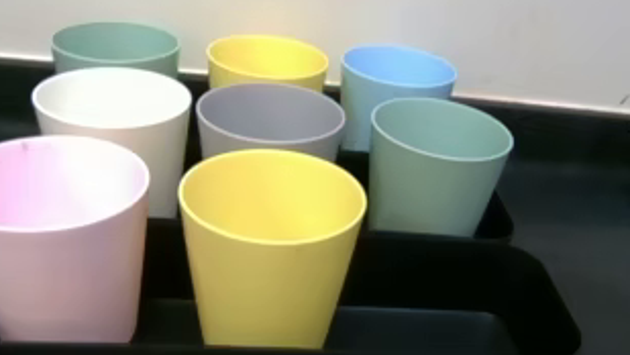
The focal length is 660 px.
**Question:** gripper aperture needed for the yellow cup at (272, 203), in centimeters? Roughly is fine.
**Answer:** 7 centimeters.

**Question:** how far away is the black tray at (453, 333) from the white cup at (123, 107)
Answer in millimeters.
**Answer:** 214 millimeters.

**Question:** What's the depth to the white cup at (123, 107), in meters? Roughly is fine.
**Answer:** 0.36 meters.

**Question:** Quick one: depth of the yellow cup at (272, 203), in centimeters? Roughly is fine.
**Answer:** 31 centimeters.

